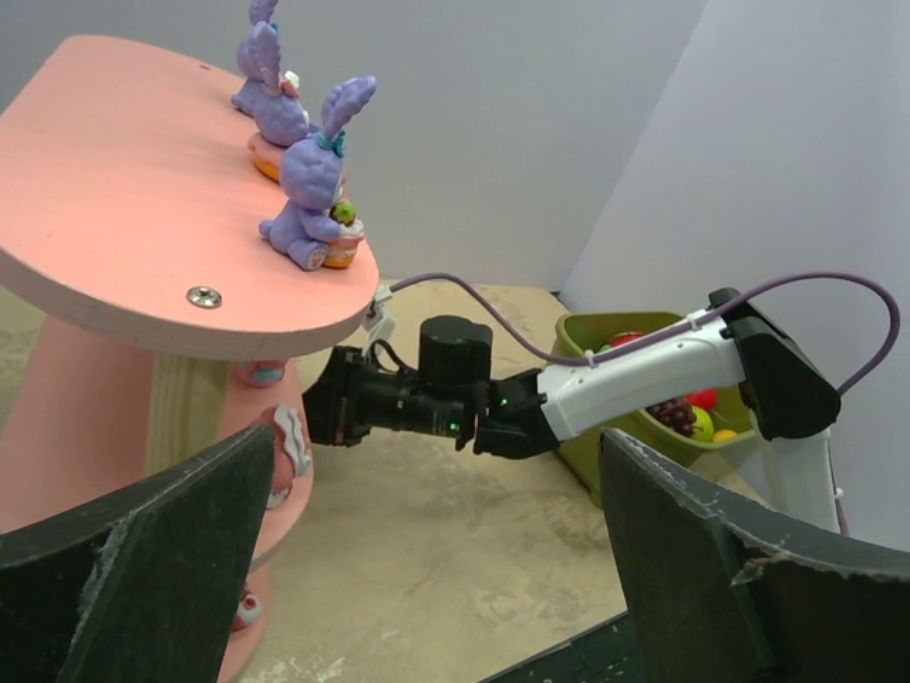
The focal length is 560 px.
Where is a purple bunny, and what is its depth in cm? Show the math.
Position in the image: (302, 231)
Edges: (290, 257), (351, 78)
Span in pixels = √((351 − 290)² + (257 − 78)²) = 189 px
Real span ≈ 8.6 cm
Depth = focal length × real span / span in pixels = 560 × 8.6 / 189 = 25.5 cm
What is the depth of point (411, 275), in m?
1.094
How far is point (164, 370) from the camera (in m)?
0.220
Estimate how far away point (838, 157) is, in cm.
85.7
